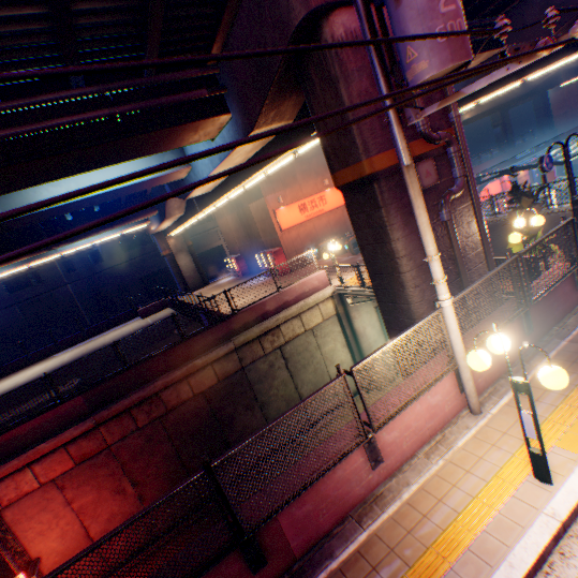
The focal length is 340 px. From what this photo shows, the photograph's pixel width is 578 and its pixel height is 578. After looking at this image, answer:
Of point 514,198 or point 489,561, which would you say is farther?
point 514,198

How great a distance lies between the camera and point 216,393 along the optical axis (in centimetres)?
1518

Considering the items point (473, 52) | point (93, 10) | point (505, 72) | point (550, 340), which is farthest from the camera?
point (473, 52)

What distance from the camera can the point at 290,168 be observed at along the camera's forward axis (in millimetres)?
25665

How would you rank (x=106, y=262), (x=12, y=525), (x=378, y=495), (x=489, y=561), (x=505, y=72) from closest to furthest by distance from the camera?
(x=505, y=72) → (x=489, y=561) → (x=378, y=495) → (x=12, y=525) → (x=106, y=262)

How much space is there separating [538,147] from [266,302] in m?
40.2

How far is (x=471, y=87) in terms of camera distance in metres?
4.20

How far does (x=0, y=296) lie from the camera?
37.2 metres

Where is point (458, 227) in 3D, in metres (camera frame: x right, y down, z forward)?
(4.24, -1.53, 8.65)

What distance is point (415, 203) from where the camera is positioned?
5511 millimetres

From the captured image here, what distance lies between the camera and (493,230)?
1688cm

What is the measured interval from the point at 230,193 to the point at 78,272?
34.1m

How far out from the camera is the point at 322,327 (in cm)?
1769

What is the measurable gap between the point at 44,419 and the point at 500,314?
586 inches

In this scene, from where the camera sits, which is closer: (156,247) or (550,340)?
(550,340)

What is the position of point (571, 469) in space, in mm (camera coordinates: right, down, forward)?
(3976, 2541, 4857)

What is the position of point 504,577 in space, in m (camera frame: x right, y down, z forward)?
(2.49, 3.33, 3.96)

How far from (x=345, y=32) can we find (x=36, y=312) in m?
44.7

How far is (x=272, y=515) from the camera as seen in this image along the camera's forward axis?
4539 millimetres

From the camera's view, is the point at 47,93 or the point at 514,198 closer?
the point at 47,93

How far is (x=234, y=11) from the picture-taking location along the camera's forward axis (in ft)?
25.8

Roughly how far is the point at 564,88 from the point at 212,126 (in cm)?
5859

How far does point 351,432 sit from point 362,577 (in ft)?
6.05
